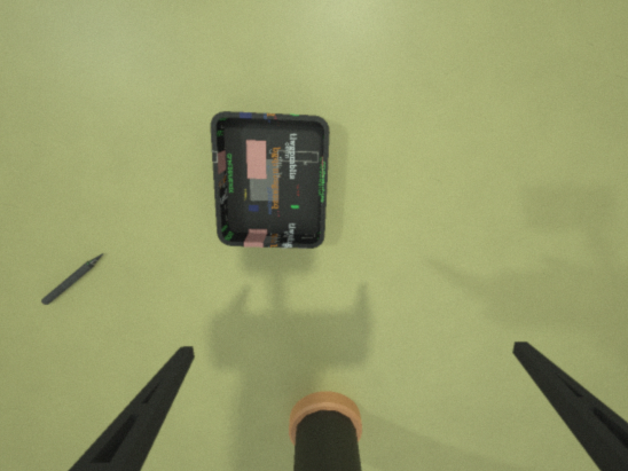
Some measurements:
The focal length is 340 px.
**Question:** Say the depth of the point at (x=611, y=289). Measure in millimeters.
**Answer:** Around 372 mm.

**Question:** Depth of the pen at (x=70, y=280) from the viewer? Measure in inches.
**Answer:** Around 14.2 in.

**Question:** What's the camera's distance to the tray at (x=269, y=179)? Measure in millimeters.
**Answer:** Around 329 mm.

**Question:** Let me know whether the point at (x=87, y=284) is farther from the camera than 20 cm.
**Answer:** Yep.

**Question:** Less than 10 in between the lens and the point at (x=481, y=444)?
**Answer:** Nope.

